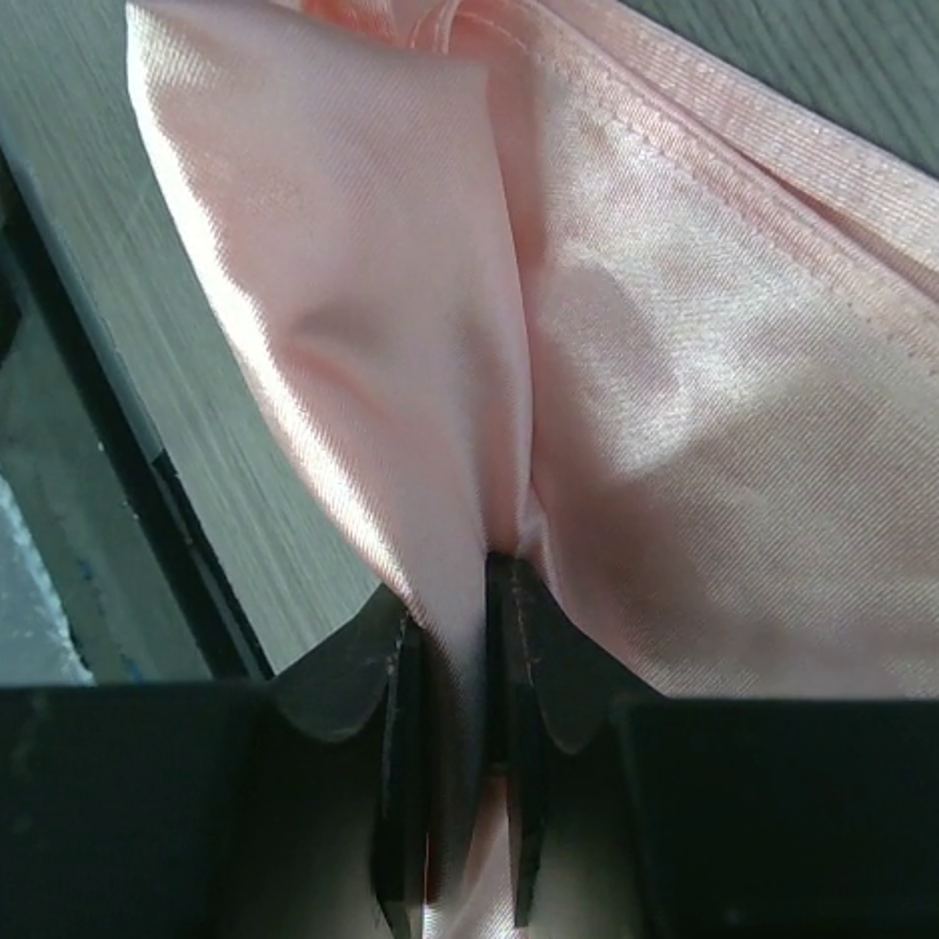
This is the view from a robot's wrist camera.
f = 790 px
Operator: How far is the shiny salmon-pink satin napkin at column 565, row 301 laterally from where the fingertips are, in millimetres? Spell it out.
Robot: sixteen millimetres right
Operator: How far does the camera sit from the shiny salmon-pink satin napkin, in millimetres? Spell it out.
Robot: one hundred thirty millimetres
